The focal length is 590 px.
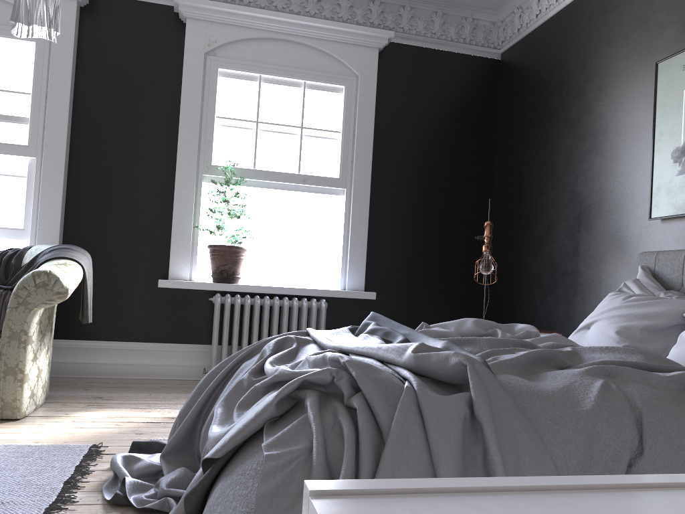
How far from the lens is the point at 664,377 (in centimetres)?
211

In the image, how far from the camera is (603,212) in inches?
179

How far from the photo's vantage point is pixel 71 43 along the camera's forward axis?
204 inches

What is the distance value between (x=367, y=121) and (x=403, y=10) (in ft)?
4.06

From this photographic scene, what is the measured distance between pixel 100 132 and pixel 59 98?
1.40 feet

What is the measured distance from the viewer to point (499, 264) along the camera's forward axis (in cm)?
606

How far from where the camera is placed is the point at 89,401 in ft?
14.2

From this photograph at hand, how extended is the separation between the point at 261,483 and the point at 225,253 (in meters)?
3.94

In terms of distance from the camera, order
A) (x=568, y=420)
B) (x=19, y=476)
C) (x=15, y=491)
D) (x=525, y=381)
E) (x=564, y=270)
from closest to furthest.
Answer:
1. (x=568, y=420)
2. (x=525, y=381)
3. (x=15, y=491)
4. (x=19, y=476)
5. (x=564, y=270)

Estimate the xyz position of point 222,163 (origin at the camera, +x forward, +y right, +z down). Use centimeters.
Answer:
(554, -112, -98)

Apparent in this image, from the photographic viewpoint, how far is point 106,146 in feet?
17.6

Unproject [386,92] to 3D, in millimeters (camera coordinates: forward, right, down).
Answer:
(6019, 451, -1794)

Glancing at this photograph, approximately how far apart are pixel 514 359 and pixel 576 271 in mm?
2914

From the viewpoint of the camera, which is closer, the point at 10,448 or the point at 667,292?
the point at 10,448

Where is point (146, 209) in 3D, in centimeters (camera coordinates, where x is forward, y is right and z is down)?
(545, -180, -55)

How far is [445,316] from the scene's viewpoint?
6132 millimetres

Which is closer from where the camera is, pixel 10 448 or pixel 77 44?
pixel 10 448

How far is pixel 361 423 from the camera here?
1596 millimetres

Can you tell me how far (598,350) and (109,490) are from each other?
2245 millimetres

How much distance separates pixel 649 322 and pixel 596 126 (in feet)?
6.99

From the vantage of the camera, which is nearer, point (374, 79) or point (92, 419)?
point (92, 419)

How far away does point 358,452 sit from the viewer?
157 centimetres

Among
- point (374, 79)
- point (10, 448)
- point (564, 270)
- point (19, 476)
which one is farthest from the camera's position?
point (374, 79)
